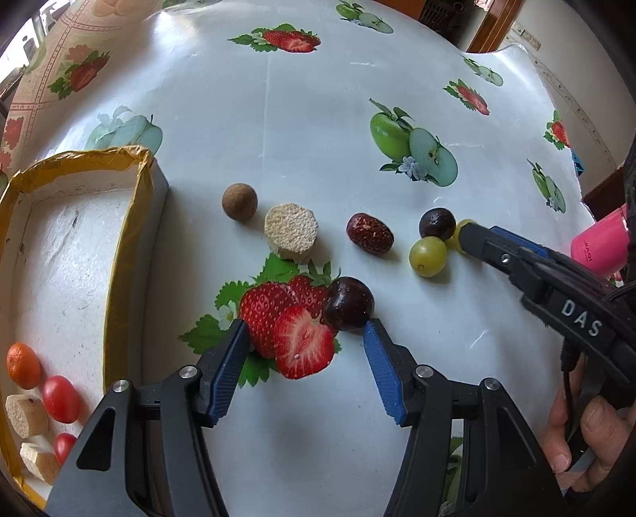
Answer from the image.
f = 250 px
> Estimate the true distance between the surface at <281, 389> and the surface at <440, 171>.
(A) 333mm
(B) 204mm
B
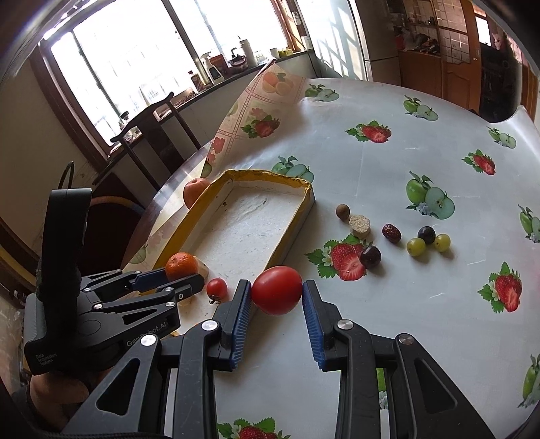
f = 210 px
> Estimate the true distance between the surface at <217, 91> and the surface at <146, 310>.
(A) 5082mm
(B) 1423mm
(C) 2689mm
B
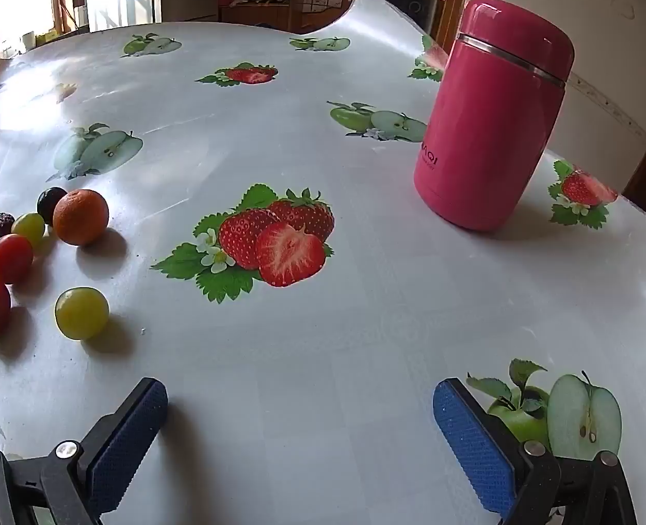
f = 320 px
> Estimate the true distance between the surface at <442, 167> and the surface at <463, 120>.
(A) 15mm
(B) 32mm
B
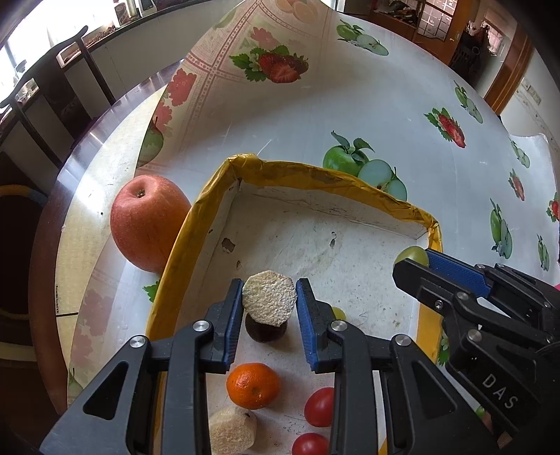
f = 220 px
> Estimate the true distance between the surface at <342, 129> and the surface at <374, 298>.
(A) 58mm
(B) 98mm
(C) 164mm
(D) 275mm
C
